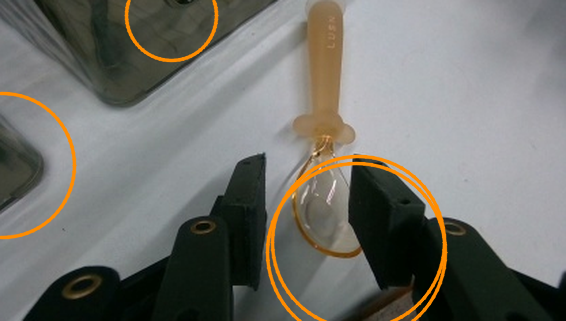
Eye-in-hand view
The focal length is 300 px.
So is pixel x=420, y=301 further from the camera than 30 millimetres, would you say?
yes
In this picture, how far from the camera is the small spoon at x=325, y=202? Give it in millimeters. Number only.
103
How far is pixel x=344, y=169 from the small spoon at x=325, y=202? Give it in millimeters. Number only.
18
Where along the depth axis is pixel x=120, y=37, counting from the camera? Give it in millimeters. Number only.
98
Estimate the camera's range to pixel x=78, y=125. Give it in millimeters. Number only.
117
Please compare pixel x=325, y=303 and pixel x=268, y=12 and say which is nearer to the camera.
pixel x=325, y=303
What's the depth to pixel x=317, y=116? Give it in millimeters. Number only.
114
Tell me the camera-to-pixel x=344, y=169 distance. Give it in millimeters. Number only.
115
